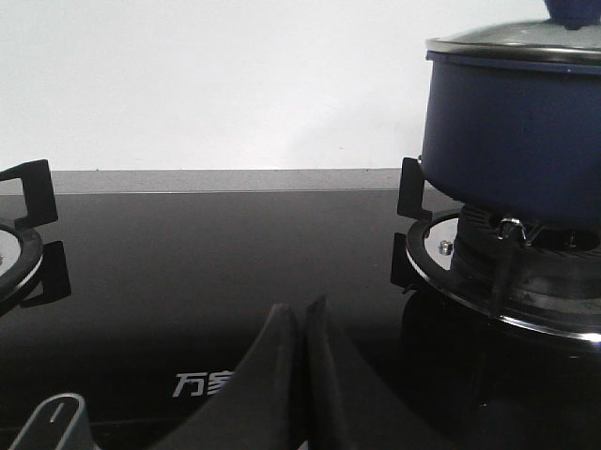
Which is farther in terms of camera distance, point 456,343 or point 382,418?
point 456,343

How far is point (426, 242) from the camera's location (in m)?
0.353

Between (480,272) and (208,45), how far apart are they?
368mm

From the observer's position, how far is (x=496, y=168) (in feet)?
0.841

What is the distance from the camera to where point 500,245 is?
0.917 ft

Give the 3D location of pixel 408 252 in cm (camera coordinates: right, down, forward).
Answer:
(7.9, 3.4, 34.4)

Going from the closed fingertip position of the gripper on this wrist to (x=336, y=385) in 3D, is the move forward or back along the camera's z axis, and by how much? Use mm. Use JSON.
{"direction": "back", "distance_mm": 39}

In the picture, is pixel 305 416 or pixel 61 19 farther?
pixel 61 19

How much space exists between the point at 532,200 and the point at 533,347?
0.082 meters

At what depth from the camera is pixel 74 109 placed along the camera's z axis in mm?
514

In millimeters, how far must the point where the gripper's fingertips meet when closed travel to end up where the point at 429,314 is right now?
189

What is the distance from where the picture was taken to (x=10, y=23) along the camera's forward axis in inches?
18.75

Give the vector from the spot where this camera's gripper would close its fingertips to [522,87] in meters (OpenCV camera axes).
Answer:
(0.111, -0.093, 0.118)

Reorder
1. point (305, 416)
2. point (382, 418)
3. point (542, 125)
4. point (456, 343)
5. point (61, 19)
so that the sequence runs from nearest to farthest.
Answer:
point (382, 418), point (305, 416), point (542, 125), point (456, 343), point (61, 19)

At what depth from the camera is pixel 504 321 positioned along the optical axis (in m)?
0.271

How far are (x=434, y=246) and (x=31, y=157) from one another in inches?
17.83

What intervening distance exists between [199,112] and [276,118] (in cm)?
8.8

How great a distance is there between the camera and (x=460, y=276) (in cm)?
30.7

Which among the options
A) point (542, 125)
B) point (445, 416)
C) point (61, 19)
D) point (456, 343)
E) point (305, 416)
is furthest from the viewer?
point (61, 19)

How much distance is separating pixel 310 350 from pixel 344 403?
24 mm

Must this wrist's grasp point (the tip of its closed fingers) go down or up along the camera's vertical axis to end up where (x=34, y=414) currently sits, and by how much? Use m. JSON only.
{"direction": "down", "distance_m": 0.039}

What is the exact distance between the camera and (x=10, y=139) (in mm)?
520

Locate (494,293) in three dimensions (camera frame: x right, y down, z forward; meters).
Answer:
(0.114, 0.052, 0.276)

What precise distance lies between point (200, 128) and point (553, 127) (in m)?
0.393

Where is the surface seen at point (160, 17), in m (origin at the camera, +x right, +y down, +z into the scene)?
(-0.147, -0.198, 0.488)

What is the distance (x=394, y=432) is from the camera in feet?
0.213

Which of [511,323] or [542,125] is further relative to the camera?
[511,323]
